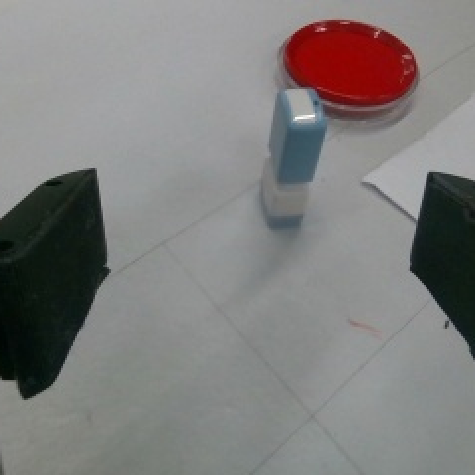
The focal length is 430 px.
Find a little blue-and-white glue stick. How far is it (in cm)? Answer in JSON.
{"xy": [299, 123], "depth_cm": 14.9}
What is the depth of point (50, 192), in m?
0.092
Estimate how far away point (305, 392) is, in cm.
15.6
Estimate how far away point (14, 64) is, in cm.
25.3
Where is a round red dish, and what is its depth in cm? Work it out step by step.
Position in the image: (349, 60)
Opposite edges: (284, 66), (416, 66)
Apparent size = 416 - 284 = 132 px
Real size ≈ 7.6 cm
Distance from the camera = focal length × real size / apparent size = 430 × 7.6 / 132 = 24.8 cm
